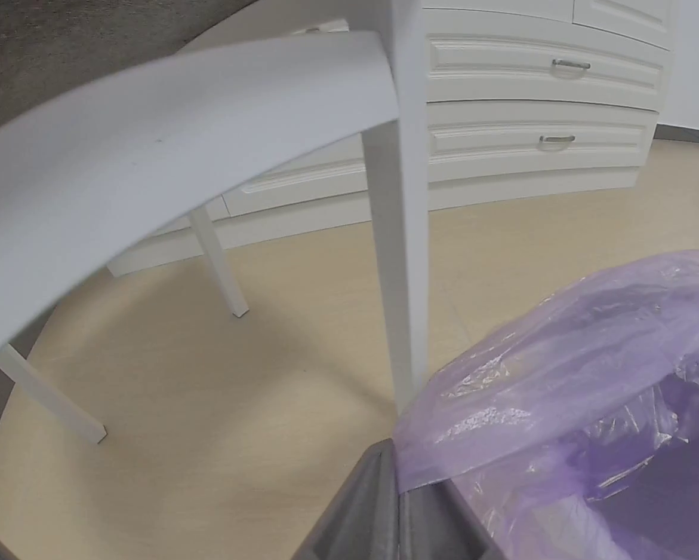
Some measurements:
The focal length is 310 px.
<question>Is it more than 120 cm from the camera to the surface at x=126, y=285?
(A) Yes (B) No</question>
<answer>B</answer>
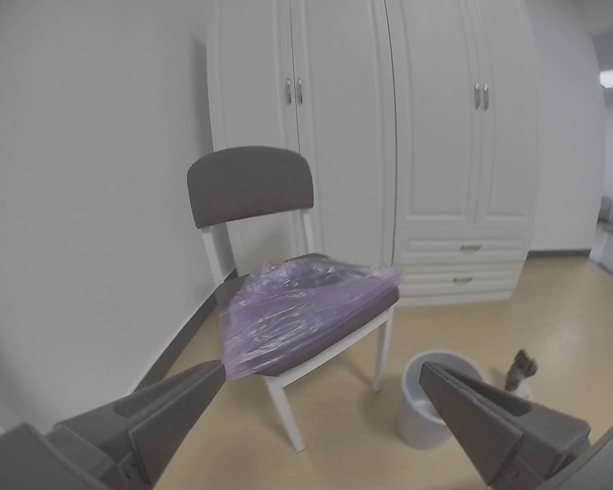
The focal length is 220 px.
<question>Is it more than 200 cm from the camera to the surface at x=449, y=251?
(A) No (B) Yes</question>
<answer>A</answer>
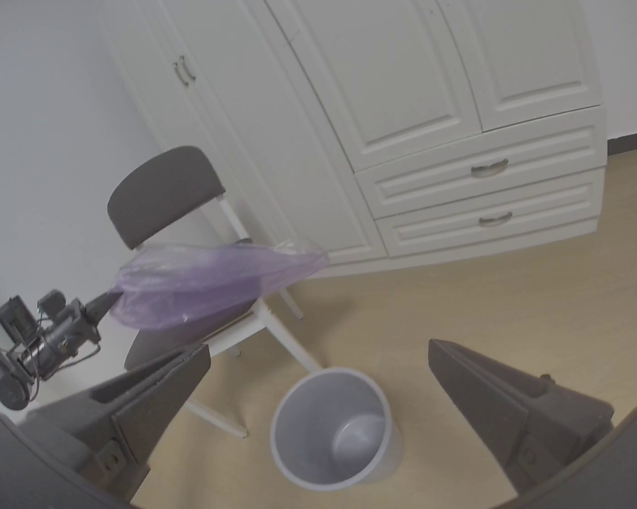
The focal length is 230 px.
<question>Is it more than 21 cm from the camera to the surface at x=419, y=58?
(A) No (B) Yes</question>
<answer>B</answer>
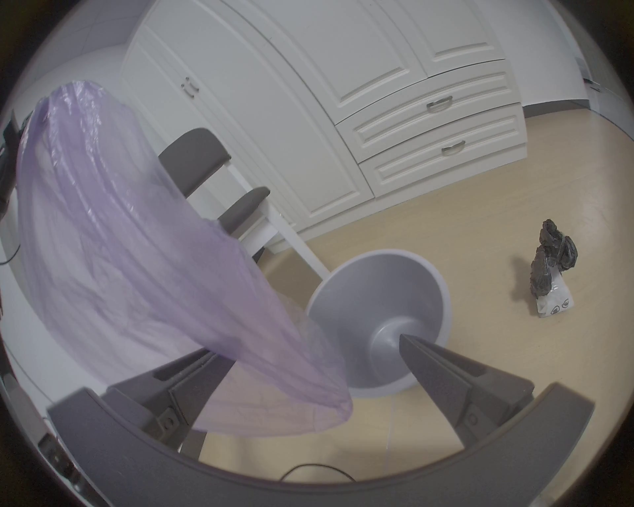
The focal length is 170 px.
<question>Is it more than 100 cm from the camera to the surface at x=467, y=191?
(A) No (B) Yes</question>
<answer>A</answer>
